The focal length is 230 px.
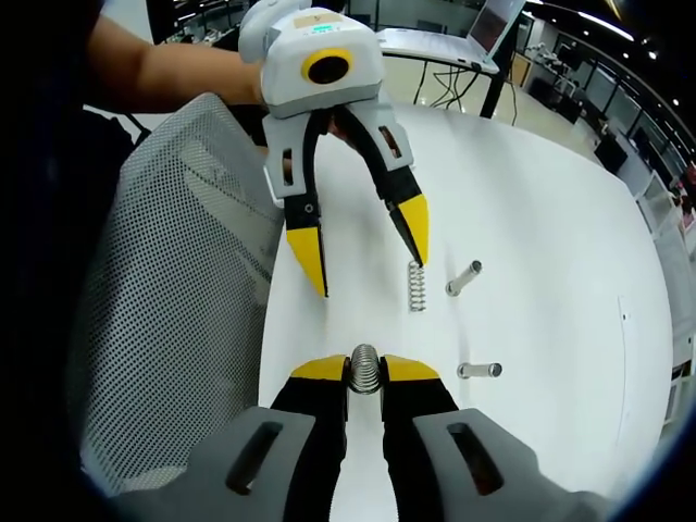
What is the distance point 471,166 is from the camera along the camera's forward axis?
0.320m

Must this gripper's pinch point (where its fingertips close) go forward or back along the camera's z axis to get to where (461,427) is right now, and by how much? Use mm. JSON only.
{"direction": "back", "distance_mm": 77}

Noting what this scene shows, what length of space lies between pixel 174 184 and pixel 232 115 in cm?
10.0

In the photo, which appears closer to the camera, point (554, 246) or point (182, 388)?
point (182, 388)

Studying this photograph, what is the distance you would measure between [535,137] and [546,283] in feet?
1.463

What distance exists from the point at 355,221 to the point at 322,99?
0.521 feet

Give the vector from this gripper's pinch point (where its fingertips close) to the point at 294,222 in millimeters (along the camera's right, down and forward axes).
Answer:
(-43, -84, 15)

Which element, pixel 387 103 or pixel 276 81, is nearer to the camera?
pixel 276 81

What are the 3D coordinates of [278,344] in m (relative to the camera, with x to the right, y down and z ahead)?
(-0.075, 0.083, 0.202)

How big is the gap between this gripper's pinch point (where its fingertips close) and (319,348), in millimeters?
88

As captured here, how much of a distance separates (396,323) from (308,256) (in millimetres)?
116

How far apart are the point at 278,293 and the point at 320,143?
0.831ft

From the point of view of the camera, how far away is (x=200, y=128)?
0.156 meters

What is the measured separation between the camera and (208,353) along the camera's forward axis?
16.7cm

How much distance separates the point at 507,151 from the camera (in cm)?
35.3

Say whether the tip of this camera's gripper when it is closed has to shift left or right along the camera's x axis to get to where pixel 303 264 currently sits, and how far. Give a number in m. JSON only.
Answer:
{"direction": "left", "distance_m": 0.038}

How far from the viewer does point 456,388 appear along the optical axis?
0.587 feet

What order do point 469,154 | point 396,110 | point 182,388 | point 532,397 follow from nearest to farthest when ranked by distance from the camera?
point 182,388, point 532,397, point 469,154, point 396,110

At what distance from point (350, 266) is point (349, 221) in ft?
0.193

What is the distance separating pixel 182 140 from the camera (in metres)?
0.141

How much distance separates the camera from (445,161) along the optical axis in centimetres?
32.3

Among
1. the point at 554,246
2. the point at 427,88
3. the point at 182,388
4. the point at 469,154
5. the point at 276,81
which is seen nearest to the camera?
the point at 276,81

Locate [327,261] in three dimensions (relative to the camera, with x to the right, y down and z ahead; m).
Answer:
(-0.031, 0.004, 0.243)

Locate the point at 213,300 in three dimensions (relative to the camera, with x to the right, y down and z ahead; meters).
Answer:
(-0.135, 0.041, 0.185)

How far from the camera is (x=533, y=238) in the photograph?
0.846 feet

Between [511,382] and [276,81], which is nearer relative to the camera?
[276,81]

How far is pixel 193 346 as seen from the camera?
0.505 feet
